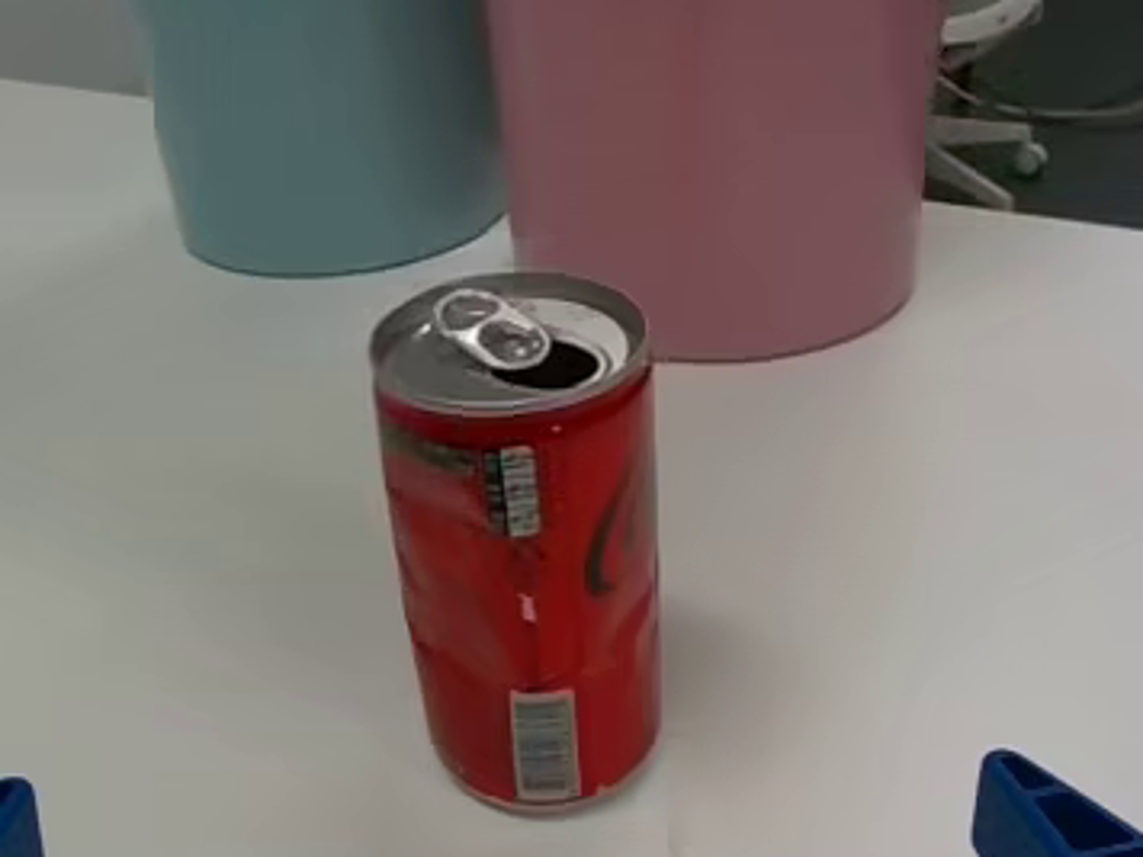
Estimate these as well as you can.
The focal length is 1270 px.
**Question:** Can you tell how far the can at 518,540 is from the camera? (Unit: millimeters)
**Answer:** 227 mm

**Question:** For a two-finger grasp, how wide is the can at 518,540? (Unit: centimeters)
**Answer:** 5.2 cm

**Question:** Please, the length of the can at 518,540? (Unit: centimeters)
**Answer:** 11.2 cm

